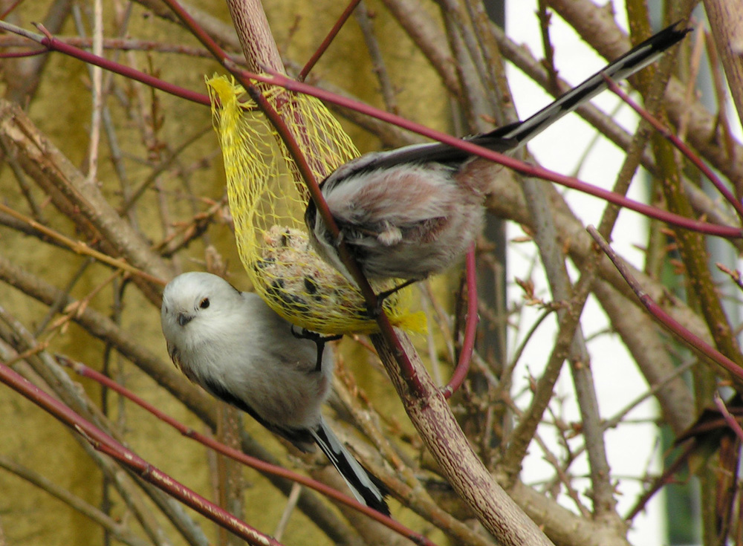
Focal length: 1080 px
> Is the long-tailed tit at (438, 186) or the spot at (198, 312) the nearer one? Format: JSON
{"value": "long-tailed tit at (438, 186)"}
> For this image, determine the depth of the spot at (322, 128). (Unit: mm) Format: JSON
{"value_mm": 381}
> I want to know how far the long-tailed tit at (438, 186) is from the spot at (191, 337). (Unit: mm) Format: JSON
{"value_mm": 122}
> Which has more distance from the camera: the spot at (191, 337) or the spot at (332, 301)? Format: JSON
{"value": "spot at (191, 337)"}
